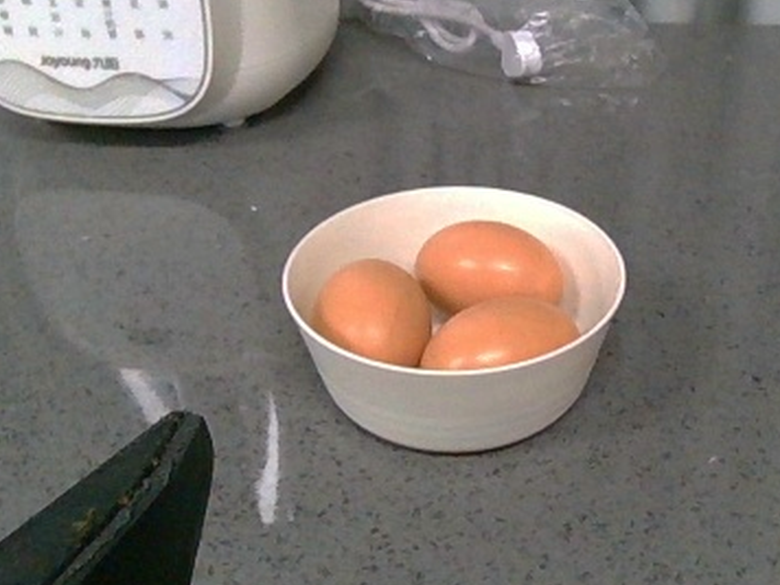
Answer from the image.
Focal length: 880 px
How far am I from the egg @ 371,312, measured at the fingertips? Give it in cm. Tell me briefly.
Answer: Straight-line range from the fingertips to the egg @ 371,312: 20.0 cm.
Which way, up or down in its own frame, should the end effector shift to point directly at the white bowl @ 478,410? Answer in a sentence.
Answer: To aim directly at the white bowl @ 478,410, the end effector must shift, in its own frame, down.
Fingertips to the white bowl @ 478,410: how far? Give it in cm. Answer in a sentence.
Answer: The distance from the fingertips to the white bowl @ 478,410 is 17.5 cm.
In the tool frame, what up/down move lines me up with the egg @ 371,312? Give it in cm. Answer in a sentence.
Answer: The gripper's vertical error to the egg @ 371,312, expressed in its own frame, is 9.9 cm down.
